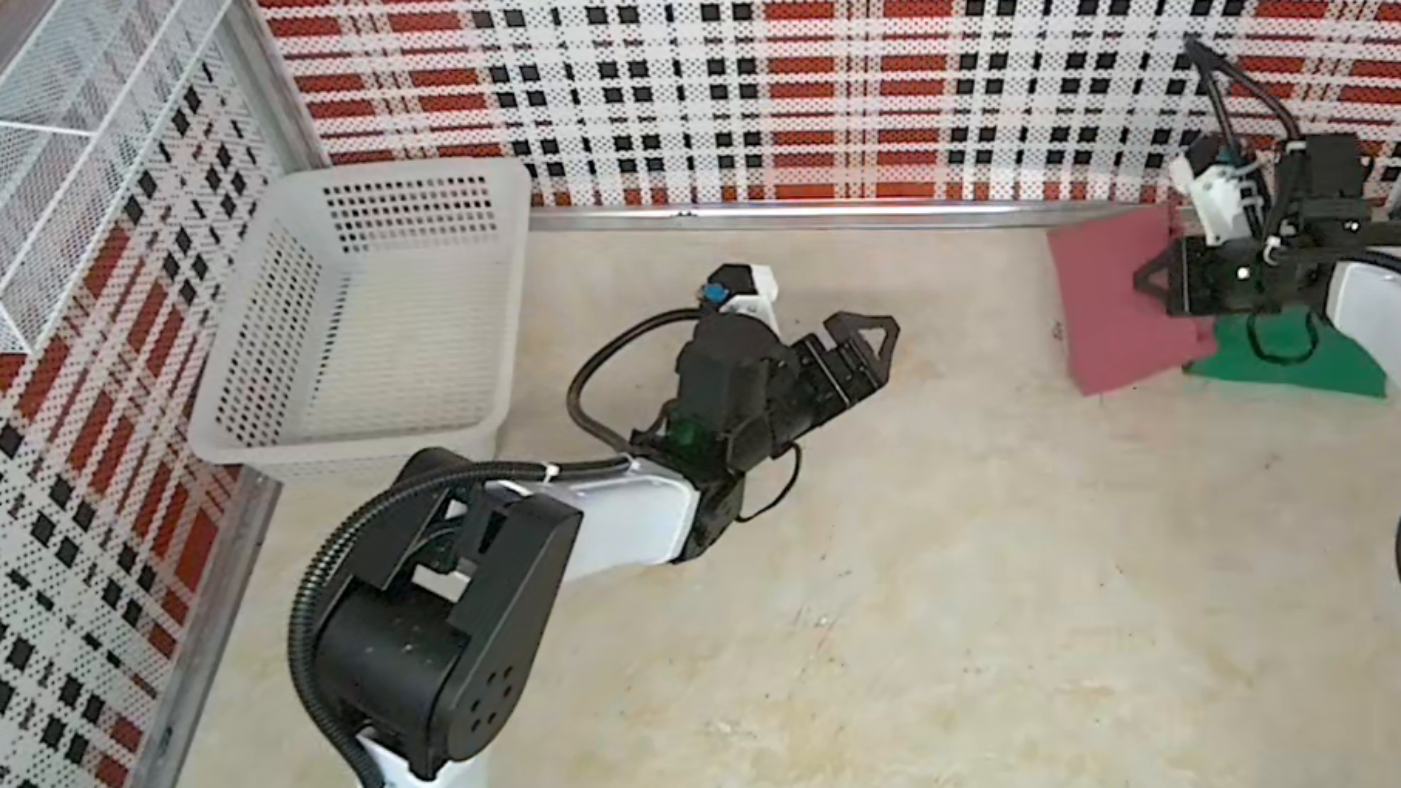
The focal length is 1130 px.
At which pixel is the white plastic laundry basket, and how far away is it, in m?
(373, 309), 1.159 m
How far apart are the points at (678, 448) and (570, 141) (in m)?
0.546
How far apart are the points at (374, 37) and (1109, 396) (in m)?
0.789
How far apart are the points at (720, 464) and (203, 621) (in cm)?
54.7
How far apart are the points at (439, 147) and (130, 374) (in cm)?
39.9
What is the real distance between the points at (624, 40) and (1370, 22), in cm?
72.5
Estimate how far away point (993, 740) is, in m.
0.876
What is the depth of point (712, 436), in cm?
77.2
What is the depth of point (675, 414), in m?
0.781
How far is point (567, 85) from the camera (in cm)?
115.9
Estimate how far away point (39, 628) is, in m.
0.810
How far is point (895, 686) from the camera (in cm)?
90.3
